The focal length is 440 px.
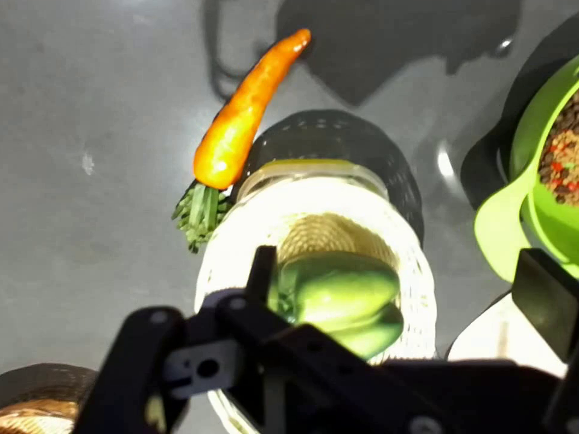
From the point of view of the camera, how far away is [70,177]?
37.8 centimetres

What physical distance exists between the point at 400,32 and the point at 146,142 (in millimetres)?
221

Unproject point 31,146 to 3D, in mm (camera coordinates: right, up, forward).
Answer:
(-206, 56, 369)

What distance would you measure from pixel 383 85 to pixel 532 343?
0.289 m

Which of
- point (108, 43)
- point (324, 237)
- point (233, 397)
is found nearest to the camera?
point (233, 397)

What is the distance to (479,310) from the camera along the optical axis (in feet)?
1.406

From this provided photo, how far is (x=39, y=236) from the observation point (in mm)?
395

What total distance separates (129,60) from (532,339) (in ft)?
1.432

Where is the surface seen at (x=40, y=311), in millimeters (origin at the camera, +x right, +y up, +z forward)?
(-226, -87, 419)

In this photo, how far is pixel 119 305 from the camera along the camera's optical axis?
417 millimetres

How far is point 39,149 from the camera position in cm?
37.0

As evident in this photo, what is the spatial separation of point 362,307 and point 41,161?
11.20 inches

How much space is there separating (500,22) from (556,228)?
0.174 m

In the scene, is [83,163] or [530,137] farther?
[83,163]

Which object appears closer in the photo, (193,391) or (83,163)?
(193,391)

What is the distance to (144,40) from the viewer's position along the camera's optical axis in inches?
13.52

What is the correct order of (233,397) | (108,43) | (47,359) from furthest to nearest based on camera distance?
(47,359)
(108,43)
(233,397)

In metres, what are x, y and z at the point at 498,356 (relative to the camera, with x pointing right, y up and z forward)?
(0.208, -0.139, 0.427)

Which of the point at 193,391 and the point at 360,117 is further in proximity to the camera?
the point at 360,117

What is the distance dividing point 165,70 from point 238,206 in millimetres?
139

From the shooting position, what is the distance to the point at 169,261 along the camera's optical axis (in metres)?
0.402

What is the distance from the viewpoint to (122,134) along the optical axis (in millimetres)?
367

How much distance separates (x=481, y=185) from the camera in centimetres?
38.7
